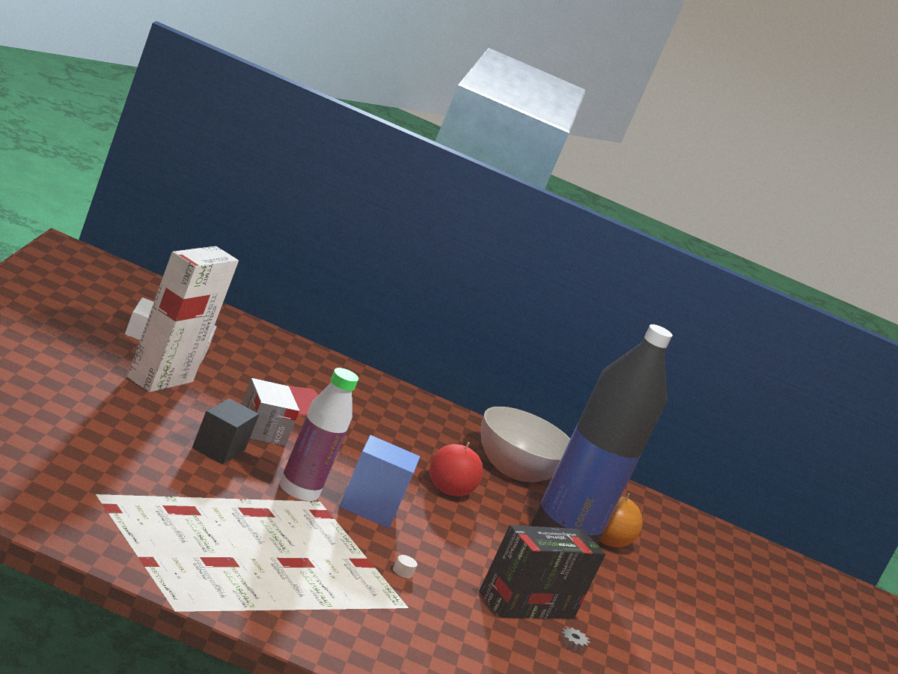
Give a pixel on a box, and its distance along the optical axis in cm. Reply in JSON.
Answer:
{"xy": [541, 572], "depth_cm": 199.1}

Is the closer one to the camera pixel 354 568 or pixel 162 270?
pixel 354 568

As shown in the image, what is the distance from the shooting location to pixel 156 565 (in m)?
1.811

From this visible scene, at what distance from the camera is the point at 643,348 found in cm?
213.4

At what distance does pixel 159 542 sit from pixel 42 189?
2791 millimetres

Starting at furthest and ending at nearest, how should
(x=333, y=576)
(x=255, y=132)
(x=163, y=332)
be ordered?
(x=255, y=132) → (x=163, y=332) → (x=333, y=576)

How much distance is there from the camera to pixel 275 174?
2.689m

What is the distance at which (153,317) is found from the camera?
2149 millimetres

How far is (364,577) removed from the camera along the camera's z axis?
6.427 feet

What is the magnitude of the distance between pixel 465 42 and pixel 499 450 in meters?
4.625

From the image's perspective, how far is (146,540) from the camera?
1.848m

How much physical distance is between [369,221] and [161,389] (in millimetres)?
607

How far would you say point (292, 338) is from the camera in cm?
250.5

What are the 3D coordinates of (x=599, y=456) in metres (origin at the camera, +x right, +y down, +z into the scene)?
(0.185, 0.147, 2.151)

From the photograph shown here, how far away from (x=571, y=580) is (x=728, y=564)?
431 mm

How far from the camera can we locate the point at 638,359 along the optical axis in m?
2.131

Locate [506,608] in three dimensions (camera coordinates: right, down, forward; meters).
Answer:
(0.066, 0.309, 1.992)

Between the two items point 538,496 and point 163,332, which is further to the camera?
point 538,496
